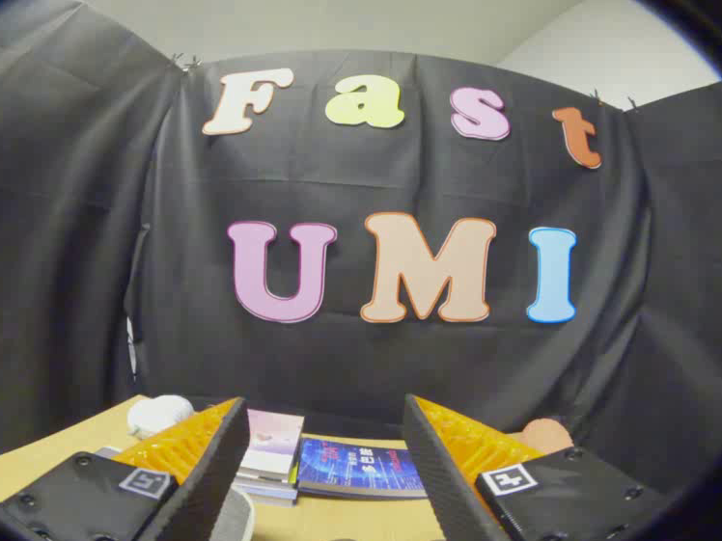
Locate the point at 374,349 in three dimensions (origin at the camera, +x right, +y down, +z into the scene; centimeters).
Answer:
(4.1, 24.8, 84.5)

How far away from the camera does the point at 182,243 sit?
0.88 meters

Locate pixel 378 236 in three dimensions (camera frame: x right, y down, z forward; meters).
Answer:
(0.049, -0.105, 0.853)

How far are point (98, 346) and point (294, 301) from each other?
0.65m

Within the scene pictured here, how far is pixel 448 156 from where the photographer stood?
0.86m

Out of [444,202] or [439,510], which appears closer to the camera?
[439,510]

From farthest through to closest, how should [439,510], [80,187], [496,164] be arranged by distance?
[496,164] > [80,187] > [439,510]

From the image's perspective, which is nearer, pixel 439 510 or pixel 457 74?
pixel 439 510

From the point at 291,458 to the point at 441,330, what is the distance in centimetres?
54.9

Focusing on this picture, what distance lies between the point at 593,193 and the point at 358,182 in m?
0.80

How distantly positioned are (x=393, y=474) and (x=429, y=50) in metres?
1.50

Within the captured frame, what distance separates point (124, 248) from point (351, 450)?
36.32 inches

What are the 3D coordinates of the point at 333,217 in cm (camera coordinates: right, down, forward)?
(-7.4, -16.9, 86.0)

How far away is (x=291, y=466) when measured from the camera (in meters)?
0.44

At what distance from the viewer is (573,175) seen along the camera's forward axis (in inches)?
33.16

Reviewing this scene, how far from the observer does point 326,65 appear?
2.930 feet

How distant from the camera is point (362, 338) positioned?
848 mm

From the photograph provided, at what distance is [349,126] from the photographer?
872 mm

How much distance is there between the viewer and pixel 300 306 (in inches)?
33.87

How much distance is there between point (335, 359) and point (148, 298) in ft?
2.10

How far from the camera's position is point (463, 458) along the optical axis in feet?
0.27

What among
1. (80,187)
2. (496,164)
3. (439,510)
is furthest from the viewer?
(496,164)
